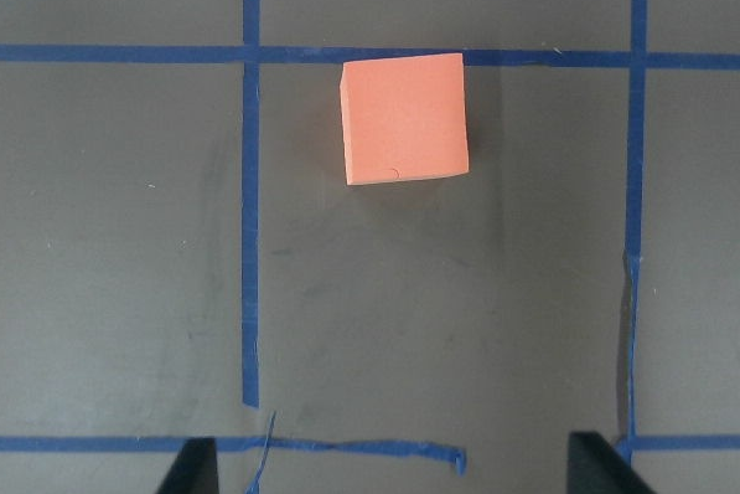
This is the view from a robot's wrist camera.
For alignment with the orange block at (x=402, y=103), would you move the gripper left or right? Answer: Right
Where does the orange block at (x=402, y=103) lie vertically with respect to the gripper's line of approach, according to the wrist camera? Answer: 113 millimetres up
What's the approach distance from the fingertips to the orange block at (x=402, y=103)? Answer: 141 millimetres
